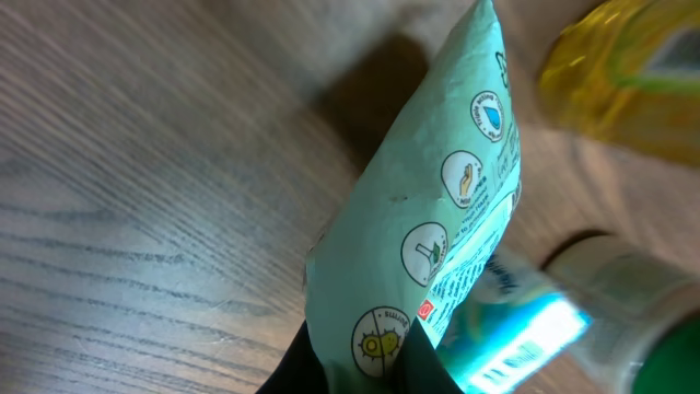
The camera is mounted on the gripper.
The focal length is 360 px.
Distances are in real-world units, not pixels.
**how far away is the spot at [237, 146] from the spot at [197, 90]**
2.4 cm.

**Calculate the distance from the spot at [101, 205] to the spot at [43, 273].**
3.8 cm.

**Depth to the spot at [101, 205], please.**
13.5 cm.

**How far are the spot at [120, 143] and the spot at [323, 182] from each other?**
7.7 cm.

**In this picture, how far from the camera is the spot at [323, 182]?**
15.0 cm.

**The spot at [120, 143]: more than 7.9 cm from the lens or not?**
Yes.

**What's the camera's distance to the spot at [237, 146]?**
13.8 cm.

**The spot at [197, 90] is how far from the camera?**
12.8 cm.

